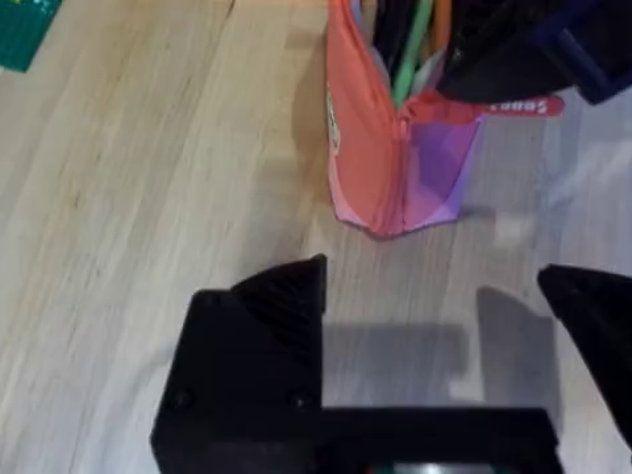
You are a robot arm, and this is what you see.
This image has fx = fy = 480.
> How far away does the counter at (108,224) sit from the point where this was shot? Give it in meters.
In camera coordinates, the counter at (108,224) has a depth of 0.304 m.
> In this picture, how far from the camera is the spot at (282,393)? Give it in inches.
Along the camera's viewing axis, the spot at (282,393) is 5.0 in out.
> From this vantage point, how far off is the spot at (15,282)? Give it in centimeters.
The distance from the camera to the spot at (15,282) is 29.6 cm.
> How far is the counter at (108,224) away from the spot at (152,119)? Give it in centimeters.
The estimated distance from the spot at (152,119) to the counter at (108,224) is 7.6 cm.
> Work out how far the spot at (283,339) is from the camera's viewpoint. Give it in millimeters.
The estimated depth of the spot at (283,339) from the camera is 148 mm.
